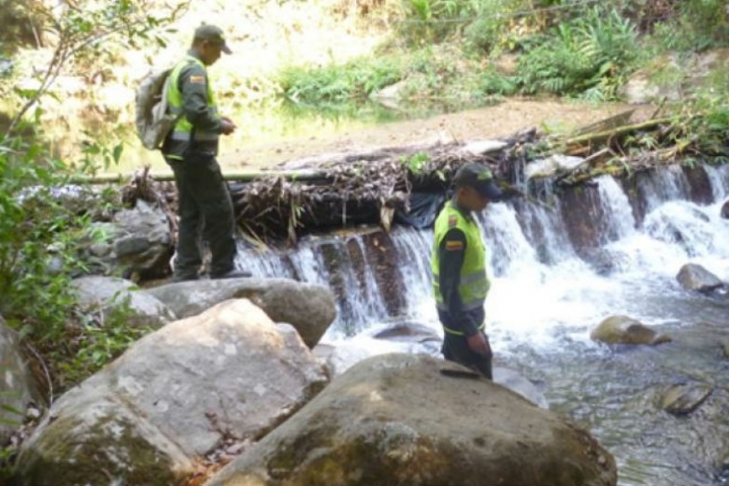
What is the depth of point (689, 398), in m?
5.74
